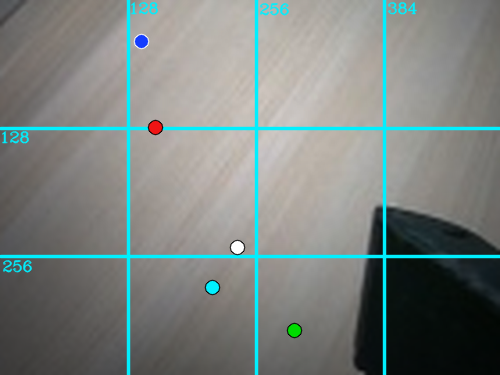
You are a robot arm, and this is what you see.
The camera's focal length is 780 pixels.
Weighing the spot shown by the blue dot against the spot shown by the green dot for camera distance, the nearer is the spot shown by the green dot.
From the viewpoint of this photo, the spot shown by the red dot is 220 mm away.
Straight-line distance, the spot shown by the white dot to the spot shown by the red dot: 44 mm.
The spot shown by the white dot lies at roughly 201 mm from the camera.
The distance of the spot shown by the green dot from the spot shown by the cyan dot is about 22 mm.
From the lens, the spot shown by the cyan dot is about 192 mm away.
